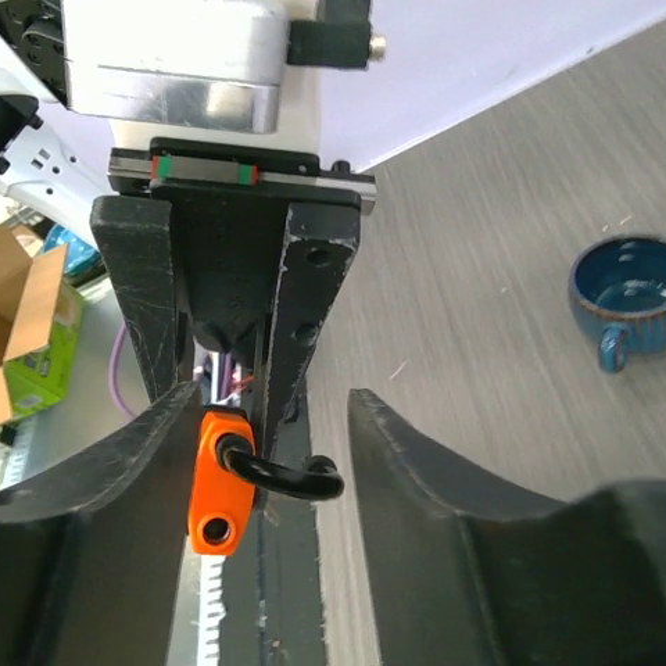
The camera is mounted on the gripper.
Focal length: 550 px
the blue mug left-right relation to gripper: Right
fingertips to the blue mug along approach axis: 22.1 centimeters
